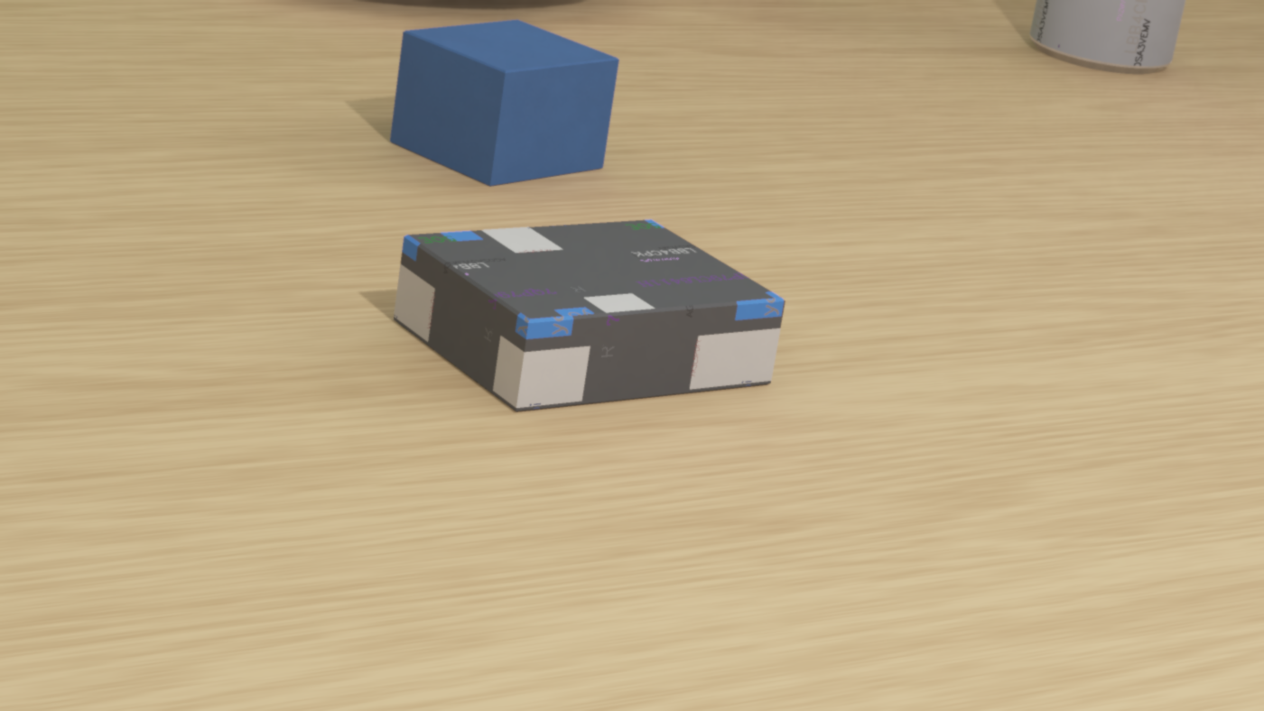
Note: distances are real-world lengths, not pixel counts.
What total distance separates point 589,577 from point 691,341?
0.422 feet

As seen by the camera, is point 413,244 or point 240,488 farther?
point 413,244

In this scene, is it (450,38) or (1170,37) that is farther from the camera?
(1170,37)

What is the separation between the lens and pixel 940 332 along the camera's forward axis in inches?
32.42

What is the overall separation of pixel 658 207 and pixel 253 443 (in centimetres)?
26.9

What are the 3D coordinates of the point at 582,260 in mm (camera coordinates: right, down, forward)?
(-14, -27, 753)

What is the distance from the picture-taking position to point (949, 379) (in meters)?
0.785

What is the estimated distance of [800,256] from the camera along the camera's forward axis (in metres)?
0.874

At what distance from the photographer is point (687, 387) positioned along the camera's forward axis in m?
0.740

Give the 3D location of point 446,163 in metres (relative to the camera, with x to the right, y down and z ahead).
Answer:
(-0.064, -0.066, 0.908)

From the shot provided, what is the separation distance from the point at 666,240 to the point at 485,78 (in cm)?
13.6

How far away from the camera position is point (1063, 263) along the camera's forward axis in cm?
91.0

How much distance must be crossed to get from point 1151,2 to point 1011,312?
37.6 cm

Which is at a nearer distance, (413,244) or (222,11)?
(413,244)

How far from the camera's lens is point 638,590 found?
61.9 cm

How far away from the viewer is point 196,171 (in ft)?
2.834

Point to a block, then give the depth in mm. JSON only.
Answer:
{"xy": [503, 101], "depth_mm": 885}

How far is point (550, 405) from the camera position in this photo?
0.715m
